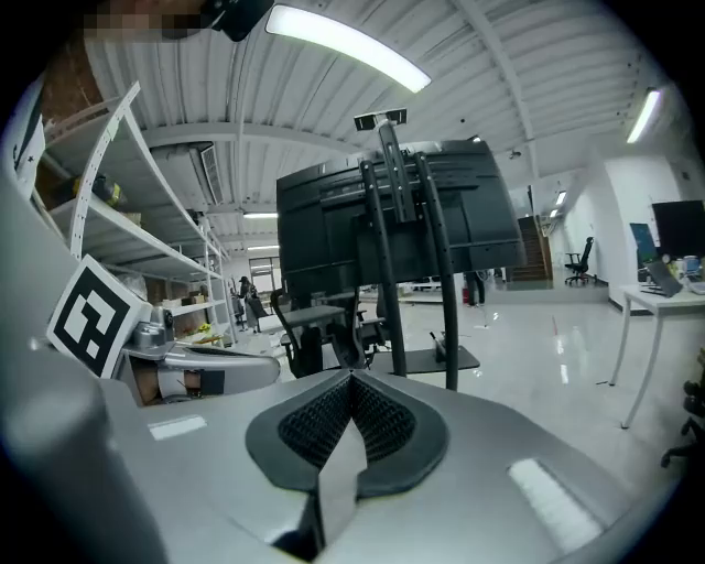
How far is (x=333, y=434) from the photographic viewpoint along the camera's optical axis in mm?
78

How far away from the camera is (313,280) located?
73.3 centimetres

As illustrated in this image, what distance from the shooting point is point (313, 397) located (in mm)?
70

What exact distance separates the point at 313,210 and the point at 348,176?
0.233 metres

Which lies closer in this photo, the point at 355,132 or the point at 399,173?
the point at 399,173

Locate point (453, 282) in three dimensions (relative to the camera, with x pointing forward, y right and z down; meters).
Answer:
(0.519, 0.338, -0.007)

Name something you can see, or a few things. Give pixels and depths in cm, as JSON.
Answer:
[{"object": "stand", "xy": [441, 264], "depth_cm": 53.3}]

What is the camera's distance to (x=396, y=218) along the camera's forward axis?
23.27 inches

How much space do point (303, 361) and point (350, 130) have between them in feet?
8.038

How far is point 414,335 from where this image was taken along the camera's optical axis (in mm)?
2393

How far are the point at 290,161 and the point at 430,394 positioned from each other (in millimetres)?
2848

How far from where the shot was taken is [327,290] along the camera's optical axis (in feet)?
2.344

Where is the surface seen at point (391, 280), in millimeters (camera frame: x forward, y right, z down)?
(561, 129, -14)

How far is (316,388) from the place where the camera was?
0.079 m

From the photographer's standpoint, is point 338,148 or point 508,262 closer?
point 508,262

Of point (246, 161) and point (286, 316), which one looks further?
point (246, 161)

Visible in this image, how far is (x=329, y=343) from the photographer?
37.11 inches

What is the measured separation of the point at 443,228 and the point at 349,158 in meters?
0.590
